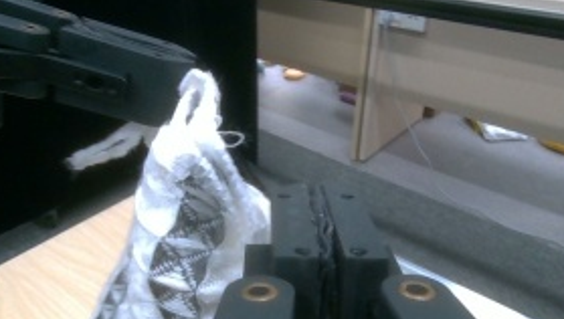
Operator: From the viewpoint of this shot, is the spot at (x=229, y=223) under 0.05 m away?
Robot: no
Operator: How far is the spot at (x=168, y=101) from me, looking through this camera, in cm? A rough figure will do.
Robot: The camera is 14 cm from the spot at (x=168, y=101).
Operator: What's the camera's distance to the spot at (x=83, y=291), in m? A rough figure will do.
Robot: 0.48 m.
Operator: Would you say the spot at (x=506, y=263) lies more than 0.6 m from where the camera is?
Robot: yes
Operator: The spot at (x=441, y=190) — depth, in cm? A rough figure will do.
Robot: Close to 170 cm.
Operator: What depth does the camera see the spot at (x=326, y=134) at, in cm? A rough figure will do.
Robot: Approximately 208 cm.
